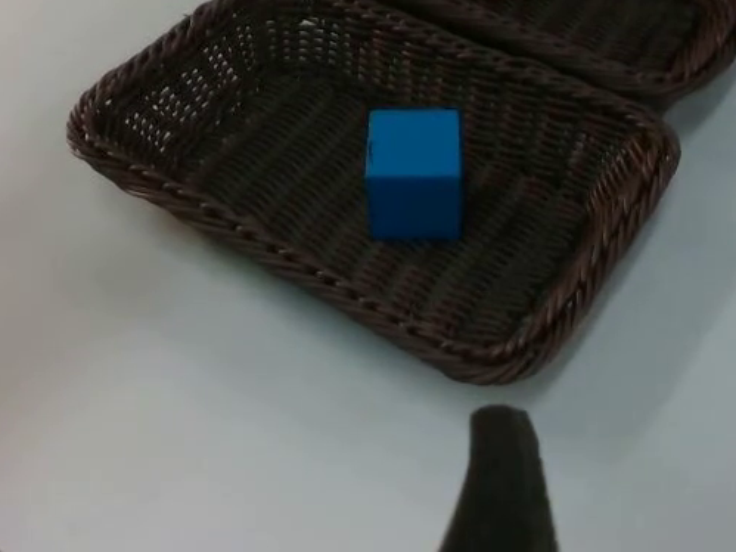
| true width of the blue cube at x=415, y=145 (mm) | 48 |
| distance camera to the blue cube at x=415, y=145 (mm) | 466 |
| viewer distance to the brown wicker basket at x=230, y=124 (mm) | 551 |
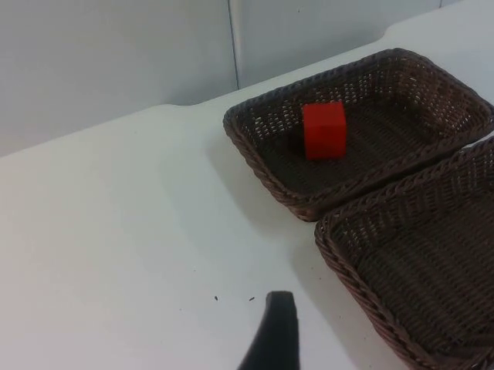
| true width of the red cube at x=325, y=122 (mm) | 49 |
| distance camera to the brown wicker basket at x=411, y=113 (mm) | 640 |
| viewer distance to the red cube at x=325, y=122 (mm) | 558 |
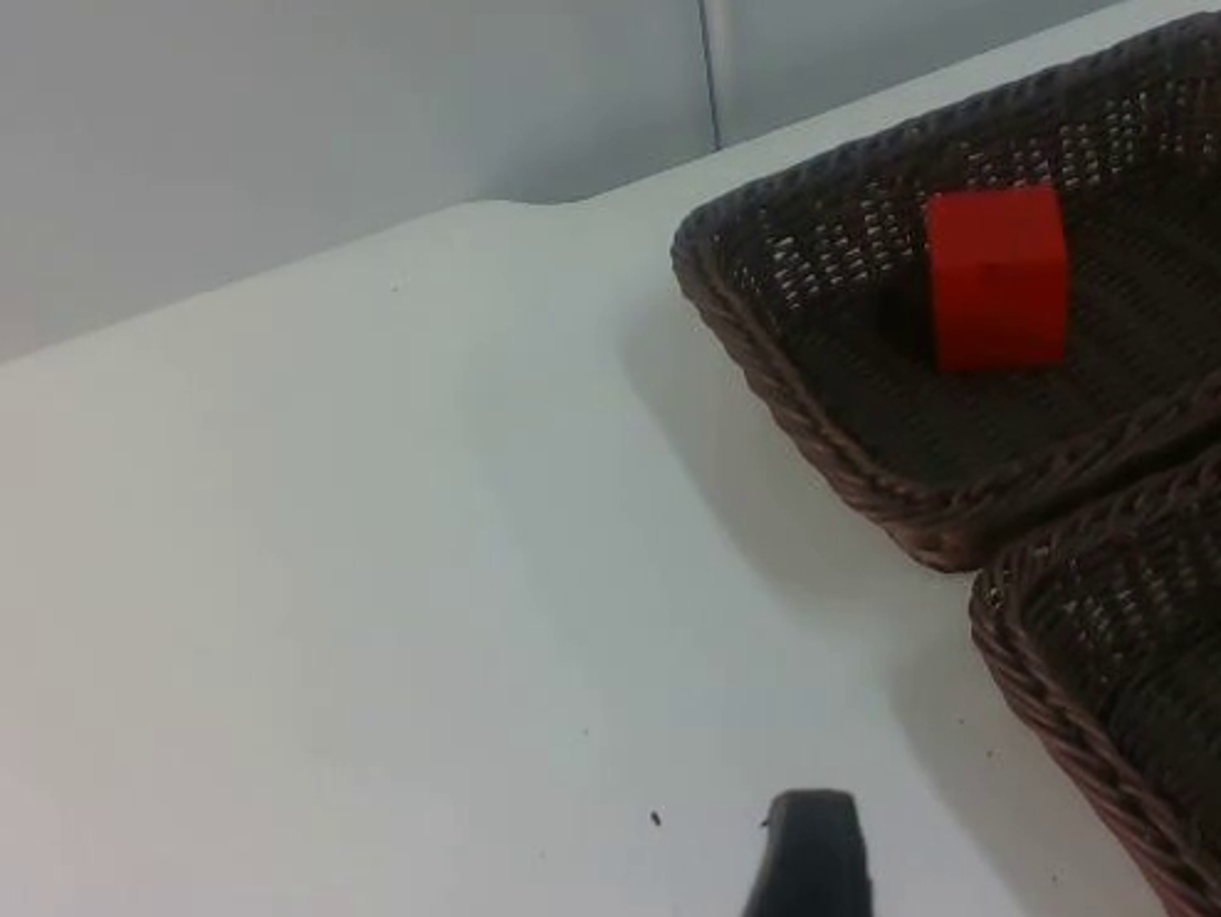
| distance camera to the red cube at x=994, y=240 (mm) | 562 |
